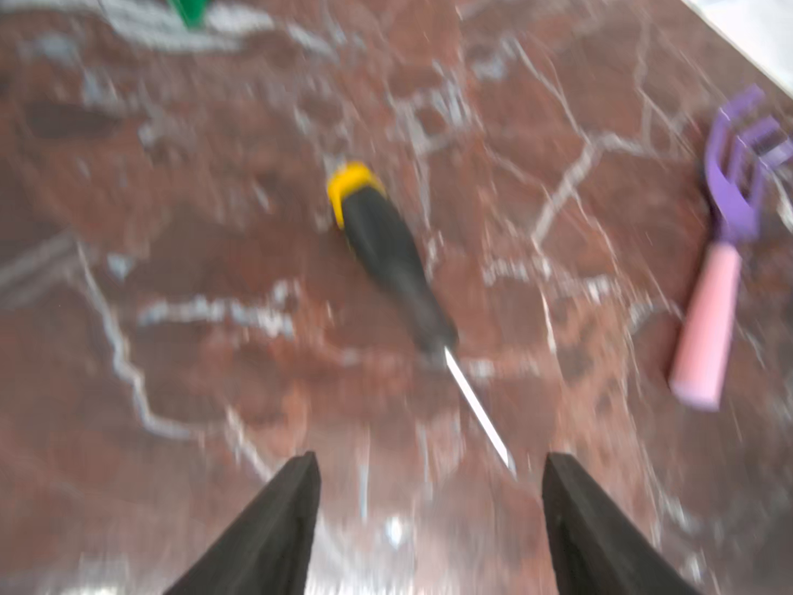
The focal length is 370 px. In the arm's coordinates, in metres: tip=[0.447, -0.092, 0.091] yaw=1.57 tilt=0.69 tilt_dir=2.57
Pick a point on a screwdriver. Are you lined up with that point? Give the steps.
Screwdriver: pixel (395, 260)
Spot straight below the gripper: (360, 401)
Error right in the picture ≈ 0.009 m
Error up in the picture ≈ 0.059 m
Picture right, in the arm's axes = (cos(yaw), sin(yaw)) = (cos(1.57), sin(1.57)) = (0.001, 1.000)
Picture up, in the arm's axes = (-sin(yaw), cos(yaw)) = (-1.000, 0.001)
Move = error right × picture right + error up × picture up = 0.009 × (0.001, 1.000) + 0.059 × (-1.000, 0.001) = (-0.059, 0.009) m
Goal = tip + move = (0.447, -0.092) + (-0.059, 0.009) = (0.388, -0.083) m
Length of the move = √((-0.059)² + 0.009²) = 0.060 m
Lined up (within 0.02 m)? 0.060 ≥ 0.02, so no
